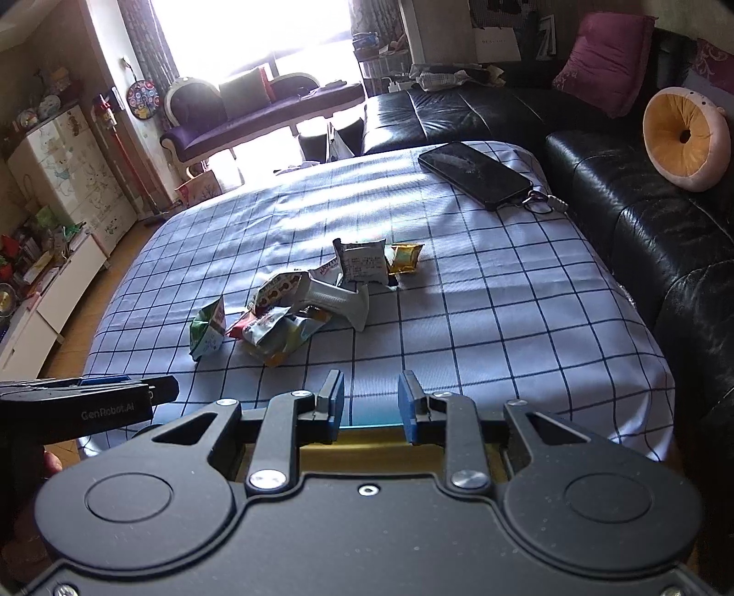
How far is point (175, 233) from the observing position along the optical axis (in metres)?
0.515

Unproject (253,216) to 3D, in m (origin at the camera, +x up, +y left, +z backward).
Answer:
(0.123, 0.175, -0.476)

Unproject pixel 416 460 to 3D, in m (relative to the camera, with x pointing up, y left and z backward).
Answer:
(-0.107, -0.030, -0.209)

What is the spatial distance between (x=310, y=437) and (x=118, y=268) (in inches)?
99.64

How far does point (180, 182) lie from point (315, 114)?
4.064 ft

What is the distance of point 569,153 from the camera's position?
94.2cm

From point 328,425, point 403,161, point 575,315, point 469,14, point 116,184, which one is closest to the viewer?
point 328,425

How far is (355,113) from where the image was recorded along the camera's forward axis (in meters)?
2.089

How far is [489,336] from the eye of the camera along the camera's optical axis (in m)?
0.267

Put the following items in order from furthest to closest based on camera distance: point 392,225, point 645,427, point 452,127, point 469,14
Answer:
point 469,14 > point 452,127 > point 392,225 > point 645,427

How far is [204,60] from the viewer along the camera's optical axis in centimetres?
225.1

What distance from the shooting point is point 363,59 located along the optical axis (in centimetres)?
201.5

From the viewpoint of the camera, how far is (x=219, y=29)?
6.774 feet

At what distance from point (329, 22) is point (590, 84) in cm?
215.0

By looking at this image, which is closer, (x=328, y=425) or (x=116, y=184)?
(x=328, y=425)

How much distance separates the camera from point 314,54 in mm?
2370

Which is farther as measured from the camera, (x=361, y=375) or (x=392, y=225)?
(x=392, y=225)

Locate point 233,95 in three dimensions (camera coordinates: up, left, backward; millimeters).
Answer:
(1708, 1149, -2318)

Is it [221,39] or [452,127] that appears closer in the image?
[452,127]

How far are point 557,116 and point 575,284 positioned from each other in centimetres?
127.5

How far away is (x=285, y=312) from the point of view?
0.289 meters

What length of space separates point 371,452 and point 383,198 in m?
0.318
